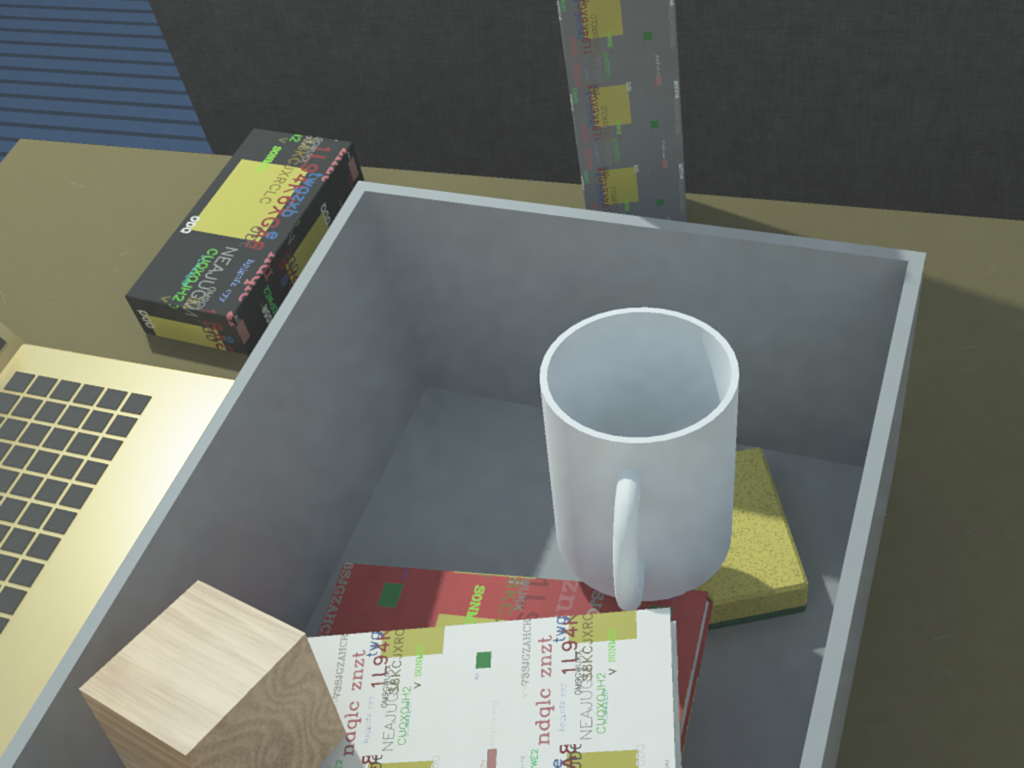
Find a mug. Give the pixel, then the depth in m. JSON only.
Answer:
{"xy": [666, 474], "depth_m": 0.514}

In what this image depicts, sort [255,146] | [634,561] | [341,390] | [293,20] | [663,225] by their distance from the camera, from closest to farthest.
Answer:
1. [634,561]
2. [663,225]
3. [341,390]
4. [255,146]
5. [293,20]

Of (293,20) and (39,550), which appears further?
(293,20)

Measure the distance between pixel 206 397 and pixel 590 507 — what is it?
0.36 meters

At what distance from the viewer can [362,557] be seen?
71.4 cm

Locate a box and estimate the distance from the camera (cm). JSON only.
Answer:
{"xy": [246, 241], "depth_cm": 85.7}

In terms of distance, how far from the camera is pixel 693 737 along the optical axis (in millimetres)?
614

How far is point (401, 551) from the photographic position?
712 millimetres

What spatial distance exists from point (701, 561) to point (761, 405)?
15.4 centimetres

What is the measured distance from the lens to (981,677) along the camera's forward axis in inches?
24.20

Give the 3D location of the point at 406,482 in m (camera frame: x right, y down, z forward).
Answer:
(-0.064, 0.060, 0.744)

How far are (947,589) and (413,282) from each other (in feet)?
1.12

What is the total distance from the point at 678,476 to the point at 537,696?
0.355ft

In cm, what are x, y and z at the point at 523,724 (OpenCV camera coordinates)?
(0.5, 13.6, 48.9)

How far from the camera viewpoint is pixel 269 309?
85.1cm

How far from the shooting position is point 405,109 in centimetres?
122.5

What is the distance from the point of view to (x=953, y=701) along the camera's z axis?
0.61 m

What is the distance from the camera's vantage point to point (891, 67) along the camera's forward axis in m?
1.03

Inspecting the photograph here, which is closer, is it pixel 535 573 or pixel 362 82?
pixel 535 573
